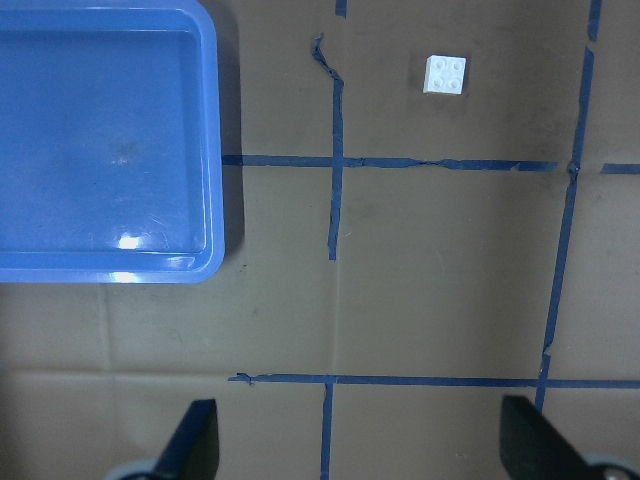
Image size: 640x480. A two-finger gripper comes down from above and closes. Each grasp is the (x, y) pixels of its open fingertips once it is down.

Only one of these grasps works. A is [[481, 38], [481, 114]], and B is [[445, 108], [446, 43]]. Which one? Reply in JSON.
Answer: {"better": "B", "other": "misses"}

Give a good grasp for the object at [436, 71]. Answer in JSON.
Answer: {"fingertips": [[412, 75], [470, 77]]}

